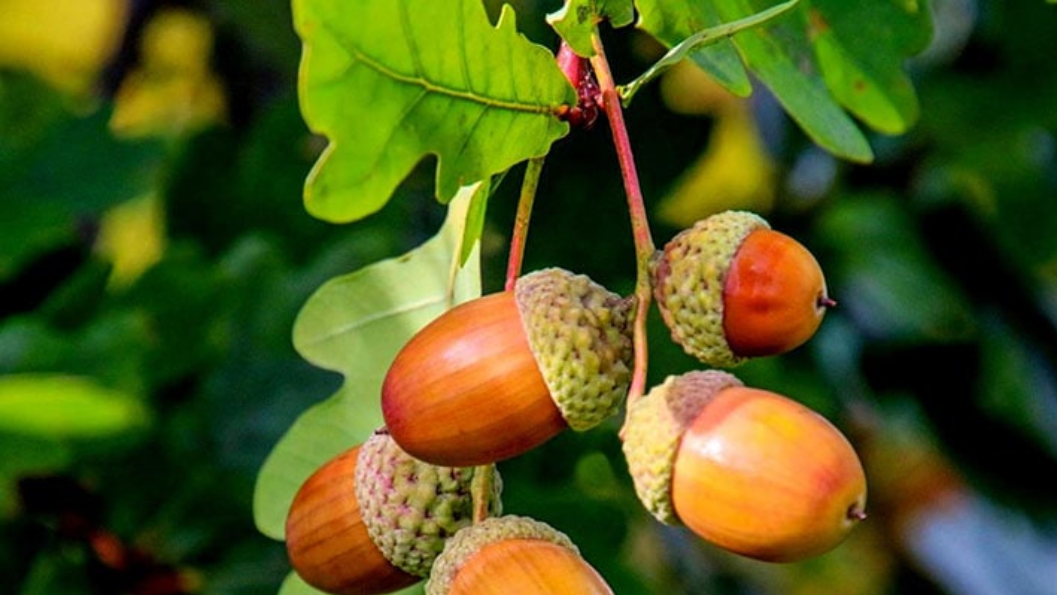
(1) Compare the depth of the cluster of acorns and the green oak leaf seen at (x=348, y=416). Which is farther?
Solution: the green oak leaf
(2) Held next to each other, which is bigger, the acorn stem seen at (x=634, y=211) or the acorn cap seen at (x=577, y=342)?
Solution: the acorn stem
